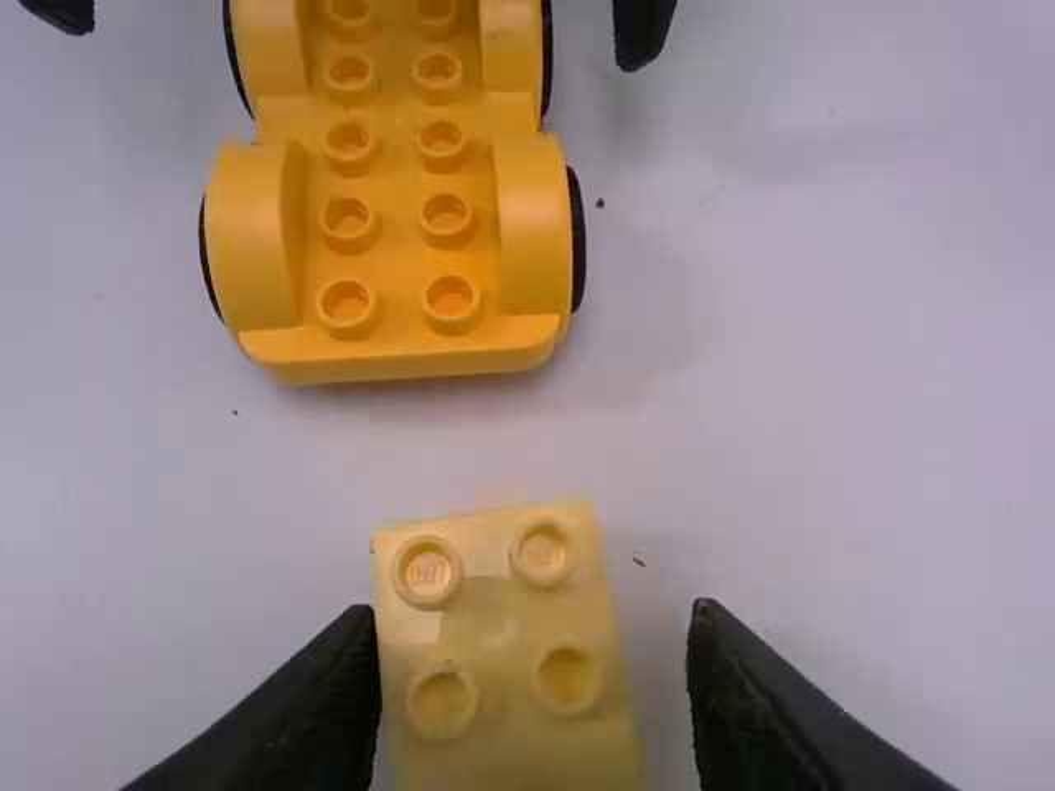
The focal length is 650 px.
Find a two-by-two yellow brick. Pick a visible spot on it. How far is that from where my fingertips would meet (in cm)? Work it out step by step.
Where the fingertips would meet: at (534, 640), depth ~ 9.5 cm
Two-by-two yellow brick: at (503, 744), depth ~ 8.2 cm
Ahead = object depth - fingertip depth = 8.2 - 9.5 = -1.3 cm
Right of the fingertips ~ -0.4 cm
Down from the fingertips ~ 0.9 cm
Distance = sqrt(ahead**2 + right**2 + down**2) = sqrt((-1.3)**2 + (-0.4)**2 + 0.9**2) = 1.6 cm
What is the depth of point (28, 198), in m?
0.132
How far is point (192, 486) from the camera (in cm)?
11.3
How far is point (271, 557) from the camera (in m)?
0.109
